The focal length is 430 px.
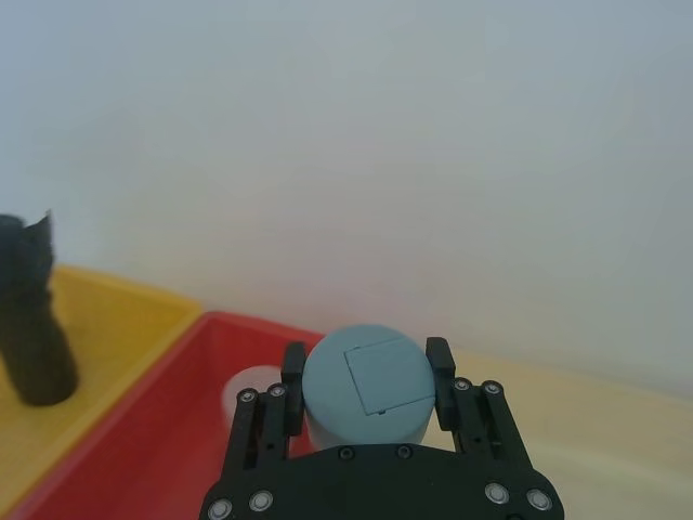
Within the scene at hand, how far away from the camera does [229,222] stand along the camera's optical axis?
0.382 metres

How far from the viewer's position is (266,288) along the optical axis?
40.2 centimetres

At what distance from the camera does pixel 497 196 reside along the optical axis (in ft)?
1.043

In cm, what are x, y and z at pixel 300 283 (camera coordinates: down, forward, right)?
(2.1, 39.1, -4.4)

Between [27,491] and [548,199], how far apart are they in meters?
0.362

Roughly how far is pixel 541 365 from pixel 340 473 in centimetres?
32.2

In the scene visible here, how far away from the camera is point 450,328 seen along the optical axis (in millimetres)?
385

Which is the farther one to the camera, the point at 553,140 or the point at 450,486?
the point at 553,140

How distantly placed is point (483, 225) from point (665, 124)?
129 millimetres

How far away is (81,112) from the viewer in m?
0.361

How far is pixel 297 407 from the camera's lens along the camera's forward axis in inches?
5.67

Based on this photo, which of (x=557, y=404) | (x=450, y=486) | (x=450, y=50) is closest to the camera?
(x=450, y=486)

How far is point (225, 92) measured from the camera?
1.057 ft

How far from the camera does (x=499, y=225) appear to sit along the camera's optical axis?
328 millimetres

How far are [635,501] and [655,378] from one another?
0.376 ft

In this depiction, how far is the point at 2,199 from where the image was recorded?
1.438 ft

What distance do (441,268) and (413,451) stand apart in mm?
256

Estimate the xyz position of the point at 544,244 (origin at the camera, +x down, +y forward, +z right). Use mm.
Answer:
(-12, 329, 152)

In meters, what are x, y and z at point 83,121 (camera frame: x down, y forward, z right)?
(-0.120, 0.366, -0.230)

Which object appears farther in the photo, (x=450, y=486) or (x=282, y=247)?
(x=282, y=247)

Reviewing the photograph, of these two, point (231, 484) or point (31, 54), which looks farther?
point (31, 54)

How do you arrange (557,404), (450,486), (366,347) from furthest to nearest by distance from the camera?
(557,404) → (366,347) → (450,486)

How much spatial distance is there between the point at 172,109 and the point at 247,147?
67 millimetres
